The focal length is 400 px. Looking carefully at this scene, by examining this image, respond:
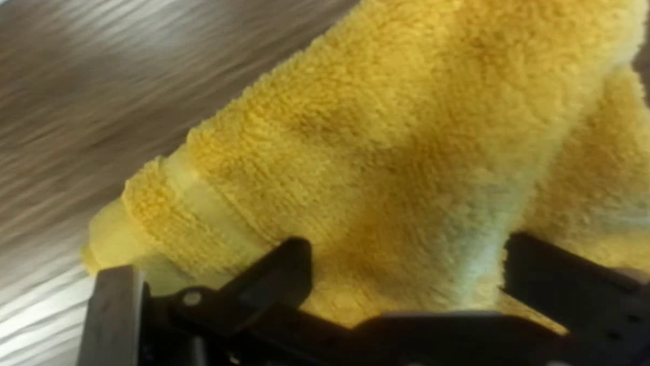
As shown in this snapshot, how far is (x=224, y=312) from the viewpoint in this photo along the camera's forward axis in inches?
3.73

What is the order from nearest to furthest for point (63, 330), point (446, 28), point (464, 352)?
point (464, 352), point (446, 28), point (63, 330)

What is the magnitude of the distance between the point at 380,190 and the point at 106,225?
0.299 feet

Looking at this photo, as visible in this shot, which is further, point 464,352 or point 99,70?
point 99,70

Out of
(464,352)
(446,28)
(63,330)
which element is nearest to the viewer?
(464,352)

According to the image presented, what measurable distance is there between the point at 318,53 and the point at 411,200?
0.179 feet

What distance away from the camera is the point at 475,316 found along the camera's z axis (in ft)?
0.289

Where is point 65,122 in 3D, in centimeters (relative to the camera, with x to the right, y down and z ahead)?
(-8.5, -2.0, 13.1)

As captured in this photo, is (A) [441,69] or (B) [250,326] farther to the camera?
(A) [441,69]

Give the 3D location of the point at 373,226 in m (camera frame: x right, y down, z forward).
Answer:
(0.017, 0.015, 0.136)

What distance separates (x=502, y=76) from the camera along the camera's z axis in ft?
0.377

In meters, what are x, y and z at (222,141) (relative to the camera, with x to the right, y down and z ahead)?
(-0.032, -0.013, 0.125)

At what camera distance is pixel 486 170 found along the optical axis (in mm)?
121

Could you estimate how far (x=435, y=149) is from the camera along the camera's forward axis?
0.403ft

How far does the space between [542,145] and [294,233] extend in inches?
3.27

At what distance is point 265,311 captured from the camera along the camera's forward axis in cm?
9.1

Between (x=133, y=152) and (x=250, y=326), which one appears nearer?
(x=250, y=326)

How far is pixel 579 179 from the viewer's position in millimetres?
126

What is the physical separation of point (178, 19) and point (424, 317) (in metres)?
0.111

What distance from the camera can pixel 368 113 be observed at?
119mm

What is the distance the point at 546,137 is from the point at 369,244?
0.212ft

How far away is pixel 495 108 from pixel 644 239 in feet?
0.227

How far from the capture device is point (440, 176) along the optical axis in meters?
0.124
